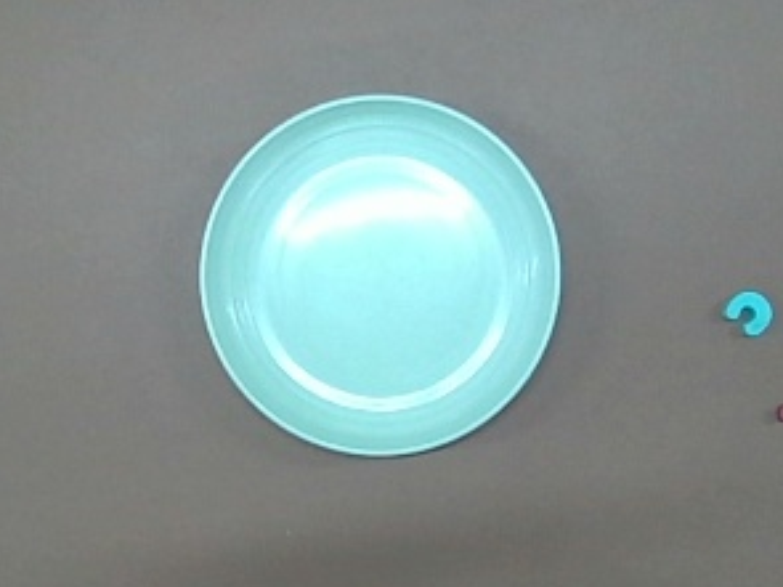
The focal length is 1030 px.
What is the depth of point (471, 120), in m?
0.55
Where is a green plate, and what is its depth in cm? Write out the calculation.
Position in the image: (378, 258)
Opposite edges: (379, 96), (379, 455)
Apparent size = 455 − 96 = 359 px
Actual size ≈ 19.7 cm
Distance from the camera = focal length × actual size / apparent size = 1030 × 19.7 / 359 = 56.5 cm
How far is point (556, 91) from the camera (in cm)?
57.9
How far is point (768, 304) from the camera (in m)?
0.58
